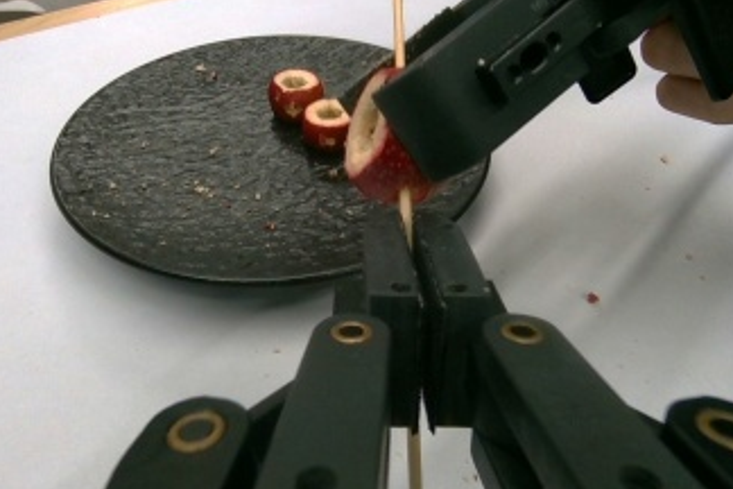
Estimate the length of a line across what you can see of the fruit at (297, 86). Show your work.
Real span ≈ 2.9 cm
Endpoints: (274, 110), (311, 73)
Apparent span = √((311 - 274)² + (110 - 73)²) = 52 px
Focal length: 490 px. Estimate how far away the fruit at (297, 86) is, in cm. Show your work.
Distance = focal length · real span / apparent span = 490 · 2.9 / 52 = 27.3 cm
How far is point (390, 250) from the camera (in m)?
0.092
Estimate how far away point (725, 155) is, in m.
0.274
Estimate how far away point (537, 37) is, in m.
0.100
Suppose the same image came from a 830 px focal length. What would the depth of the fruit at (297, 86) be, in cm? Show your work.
Distance = focal length · real span / apparent span = 830 · 2.9 / 52 = 46.3 cm
